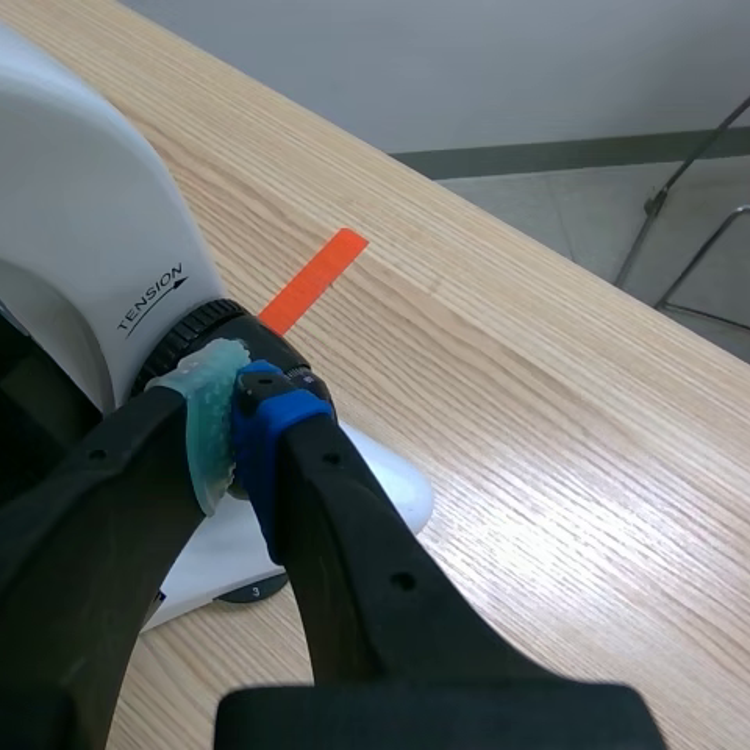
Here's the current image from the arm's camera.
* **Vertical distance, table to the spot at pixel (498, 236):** 0.0 cm
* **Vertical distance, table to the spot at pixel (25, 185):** 23.3 cm
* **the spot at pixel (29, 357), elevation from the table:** 18.5 cm
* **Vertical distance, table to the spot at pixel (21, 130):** 24.3 cm
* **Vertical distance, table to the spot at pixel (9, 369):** 18.9 cm
